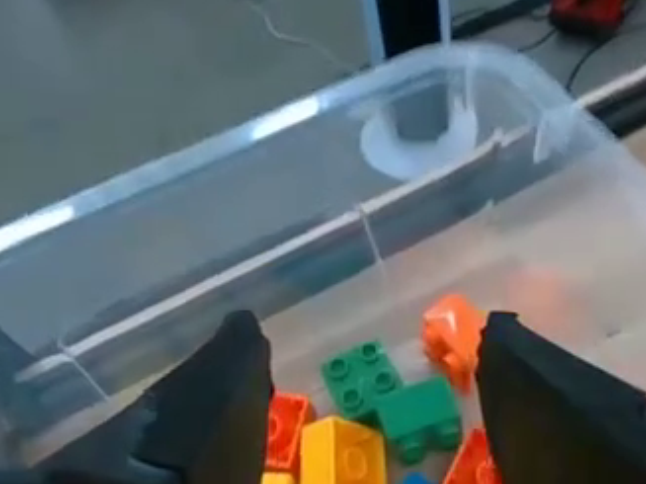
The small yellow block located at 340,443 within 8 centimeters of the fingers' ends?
no
